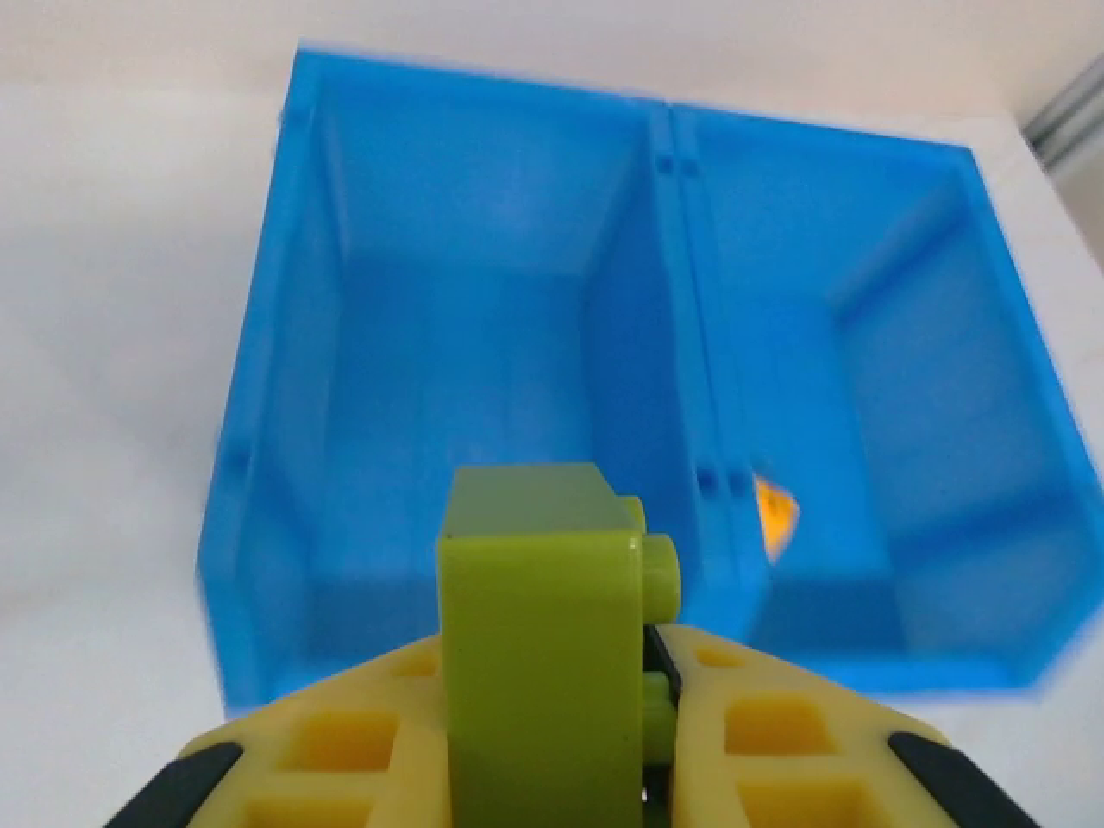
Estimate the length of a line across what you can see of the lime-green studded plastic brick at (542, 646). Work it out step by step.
Real size ≈ 1.8 cm
Opposite edges: (442, 646), (642, 646)
Size in the image = 642 - 442 = 200 px
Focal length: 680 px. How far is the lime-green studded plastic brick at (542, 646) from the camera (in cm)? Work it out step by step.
Distance from the camera = focal length * real size / size in the image = 680 * 1.8 / 200 = 6.1 cm
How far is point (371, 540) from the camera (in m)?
0.292
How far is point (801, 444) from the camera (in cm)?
35.8
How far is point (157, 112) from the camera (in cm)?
36.8
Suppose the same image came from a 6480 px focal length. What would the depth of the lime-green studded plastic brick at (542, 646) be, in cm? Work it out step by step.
Distance from the camera = focal length * real size / size in the image = 6480 * 1.8 / 200 = 58.3 cm
